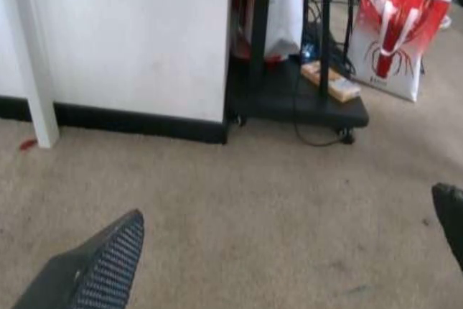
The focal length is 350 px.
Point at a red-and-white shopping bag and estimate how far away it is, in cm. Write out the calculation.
Pixel: (400, 13)
Edges: (356, 19), (428, 44)
Size in pixels = sqrt((428 - 356)^2 + (44 - 19)^2) = 76 px
True size: about 25.1 cm
Depth = focal length * true size / size in pixels = 350 * 25.1 / 76 = 115.6 cm
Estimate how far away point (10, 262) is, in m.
0.606
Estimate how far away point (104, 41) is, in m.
0.802
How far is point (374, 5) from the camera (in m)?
1.206
